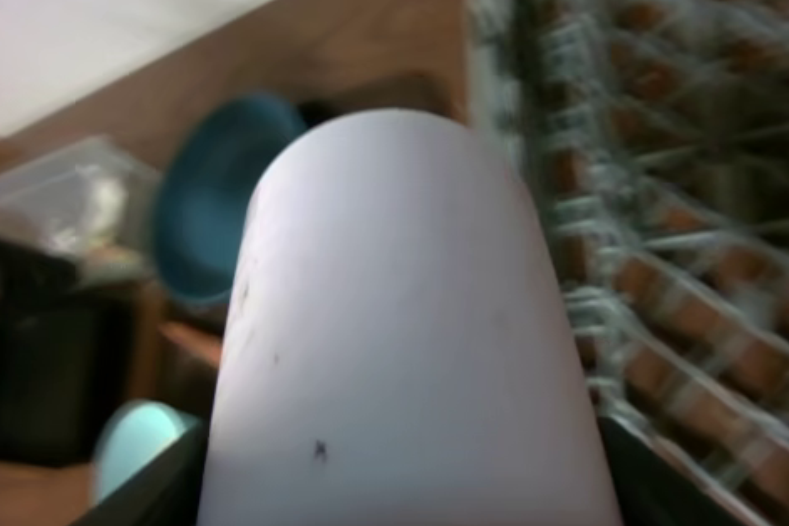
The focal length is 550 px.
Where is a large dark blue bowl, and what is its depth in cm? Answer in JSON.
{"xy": [250, 129], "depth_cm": 52.8}
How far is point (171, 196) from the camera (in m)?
0.549
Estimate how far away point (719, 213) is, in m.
0.301
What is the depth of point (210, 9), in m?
0.642
